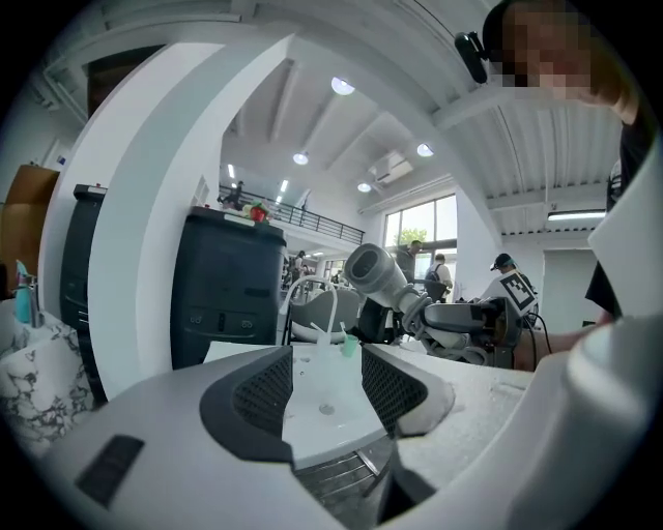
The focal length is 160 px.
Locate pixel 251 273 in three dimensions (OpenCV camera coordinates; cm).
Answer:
(-37.4, 3.8, 68.6)

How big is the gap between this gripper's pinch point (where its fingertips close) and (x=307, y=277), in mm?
519

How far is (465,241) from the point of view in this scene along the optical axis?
12.004 feet

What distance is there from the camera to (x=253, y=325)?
2.259 feet

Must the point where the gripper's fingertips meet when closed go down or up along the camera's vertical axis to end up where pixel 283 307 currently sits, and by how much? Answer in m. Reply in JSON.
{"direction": "down", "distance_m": 0.115}

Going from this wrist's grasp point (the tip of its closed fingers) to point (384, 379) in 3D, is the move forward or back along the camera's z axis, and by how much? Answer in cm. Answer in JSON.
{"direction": "back", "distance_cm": 3.9}

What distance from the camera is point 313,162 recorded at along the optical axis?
5.410m

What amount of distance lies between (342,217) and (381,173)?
8.482 feet

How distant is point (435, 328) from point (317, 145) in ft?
20.736

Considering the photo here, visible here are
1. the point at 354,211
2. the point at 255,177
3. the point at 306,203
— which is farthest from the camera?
the point at 354,211

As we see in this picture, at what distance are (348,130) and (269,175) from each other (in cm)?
318.0

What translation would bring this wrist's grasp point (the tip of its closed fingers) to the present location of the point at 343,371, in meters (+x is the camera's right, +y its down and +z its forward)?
(0.046, 0.415, 0.506)

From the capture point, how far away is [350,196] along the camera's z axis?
687.4cm

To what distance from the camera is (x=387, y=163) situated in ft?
16.149

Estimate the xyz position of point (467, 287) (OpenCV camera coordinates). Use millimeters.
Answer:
(3678, 584, 3413)

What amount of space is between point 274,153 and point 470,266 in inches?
284.86

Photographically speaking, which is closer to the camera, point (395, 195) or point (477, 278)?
point (477, 278)

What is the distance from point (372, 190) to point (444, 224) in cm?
347.9

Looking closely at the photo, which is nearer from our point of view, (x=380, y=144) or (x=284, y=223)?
(x=380, y=144)

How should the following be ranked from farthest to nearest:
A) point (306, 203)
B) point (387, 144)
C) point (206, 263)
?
point (306, 203), point (387, 144), point (206, 263)

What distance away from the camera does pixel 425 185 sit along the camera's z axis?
4.618 metres

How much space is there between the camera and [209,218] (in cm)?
54.5

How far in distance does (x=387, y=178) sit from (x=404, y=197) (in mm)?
1022

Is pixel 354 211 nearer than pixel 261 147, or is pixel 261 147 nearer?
pixel 261 147

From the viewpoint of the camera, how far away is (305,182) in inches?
228.83

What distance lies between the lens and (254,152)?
448.2 cm

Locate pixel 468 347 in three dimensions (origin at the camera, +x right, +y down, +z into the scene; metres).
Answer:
(0.179, 0.107, 0.151)
